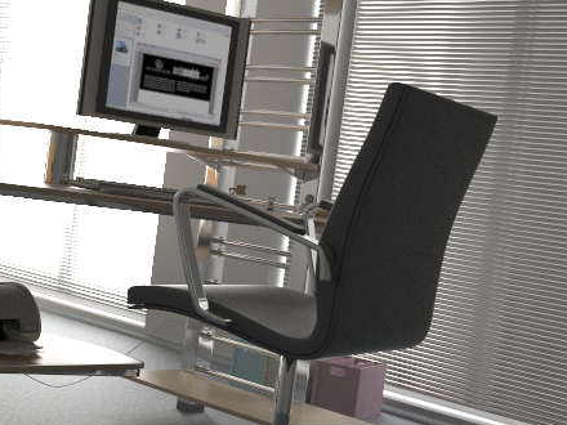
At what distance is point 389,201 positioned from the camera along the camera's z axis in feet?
7.96

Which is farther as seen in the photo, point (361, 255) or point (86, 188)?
point (86, 188)

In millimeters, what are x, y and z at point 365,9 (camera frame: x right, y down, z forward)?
(340, -835, 4743)

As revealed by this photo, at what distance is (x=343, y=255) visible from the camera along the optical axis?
2.35 meters

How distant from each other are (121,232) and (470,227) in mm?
2334

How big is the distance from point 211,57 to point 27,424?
1239mm

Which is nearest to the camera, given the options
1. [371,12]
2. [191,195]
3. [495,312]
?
[191,195]

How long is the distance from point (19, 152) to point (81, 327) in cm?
135

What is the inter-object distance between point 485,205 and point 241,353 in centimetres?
112

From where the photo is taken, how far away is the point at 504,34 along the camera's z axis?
4.23m

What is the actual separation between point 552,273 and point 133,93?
1602 millimetres

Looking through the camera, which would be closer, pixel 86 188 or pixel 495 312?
pixel 86 188

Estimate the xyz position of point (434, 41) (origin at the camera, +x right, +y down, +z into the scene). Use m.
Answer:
(0.59, -0.67, 4.46)

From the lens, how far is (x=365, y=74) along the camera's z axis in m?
4.71

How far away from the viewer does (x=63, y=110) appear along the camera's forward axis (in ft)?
20.5

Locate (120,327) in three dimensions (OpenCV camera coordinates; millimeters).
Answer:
(-790, 564, 5624)

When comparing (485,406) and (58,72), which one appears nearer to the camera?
(485,406)

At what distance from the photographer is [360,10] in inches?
187

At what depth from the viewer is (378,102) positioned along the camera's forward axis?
4651 mm

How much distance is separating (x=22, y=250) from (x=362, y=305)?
179 inches

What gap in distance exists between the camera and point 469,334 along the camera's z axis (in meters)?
4.22

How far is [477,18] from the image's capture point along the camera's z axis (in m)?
4.32

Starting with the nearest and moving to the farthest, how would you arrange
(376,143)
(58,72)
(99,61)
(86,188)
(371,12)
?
(376,143) → (86,188) → (99,61) → (371,12) → (58,72)
